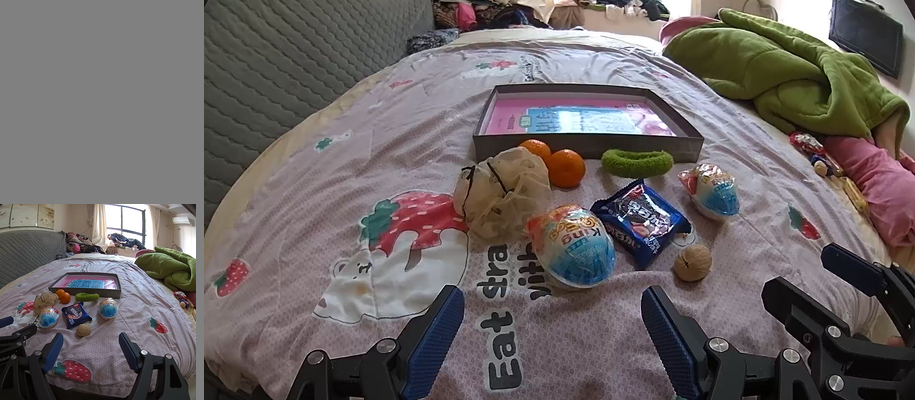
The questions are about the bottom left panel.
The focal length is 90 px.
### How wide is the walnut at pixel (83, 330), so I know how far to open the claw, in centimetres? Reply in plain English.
Measured across, the walnut at pixel (83, 330) comes to 3.2 centimetres.

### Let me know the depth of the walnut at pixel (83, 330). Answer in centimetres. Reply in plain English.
From where the picture was taken, the walnut at pixel (83, 330) is about 19.8 centimetres away.

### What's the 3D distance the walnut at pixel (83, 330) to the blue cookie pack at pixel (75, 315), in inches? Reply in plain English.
Straight-line distance, the walnut at pixel (83, 330) to the blue cookie pack at pixel (75, 315): 2.1 inches.

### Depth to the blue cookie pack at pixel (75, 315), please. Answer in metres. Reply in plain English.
The distance between the lens and the blue cookie pack at pixel (75, 315) is 0.236 metres.

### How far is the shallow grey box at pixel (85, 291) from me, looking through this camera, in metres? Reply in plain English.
Relative to the camera, the shallow grey box at pixel (85, 291) sits at a depth of 0.340 metres.

